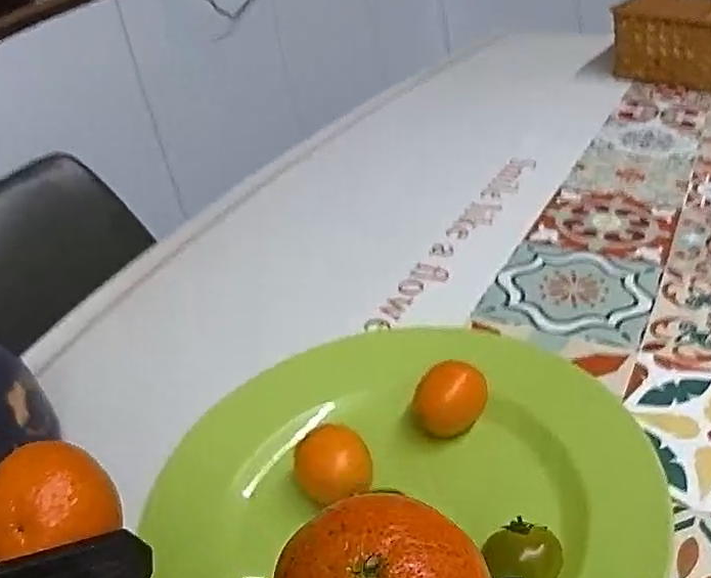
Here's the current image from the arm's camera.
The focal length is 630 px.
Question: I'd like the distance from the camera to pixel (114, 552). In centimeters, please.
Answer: Looks like 13.1 cm.

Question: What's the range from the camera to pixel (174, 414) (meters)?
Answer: Somewhere near 0.339 m.

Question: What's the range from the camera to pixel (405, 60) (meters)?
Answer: Depth: 1.705 m.

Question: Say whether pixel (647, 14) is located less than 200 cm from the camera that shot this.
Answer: yes

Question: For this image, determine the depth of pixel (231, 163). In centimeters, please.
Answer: Maybe 125.8 cm.

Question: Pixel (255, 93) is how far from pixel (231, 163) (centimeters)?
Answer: I'd say 15.9 cm.

